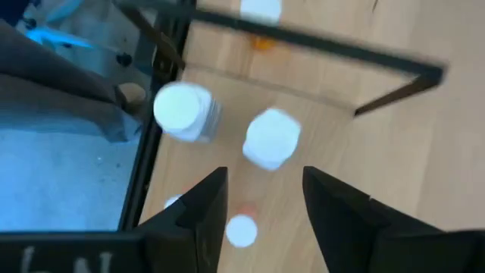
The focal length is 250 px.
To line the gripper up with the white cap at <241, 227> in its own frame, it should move 12 mm left and 90 mm down.
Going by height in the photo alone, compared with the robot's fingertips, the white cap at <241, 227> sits lower.
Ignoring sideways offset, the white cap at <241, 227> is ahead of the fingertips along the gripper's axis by 72 mm.
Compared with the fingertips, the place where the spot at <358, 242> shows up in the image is lower.
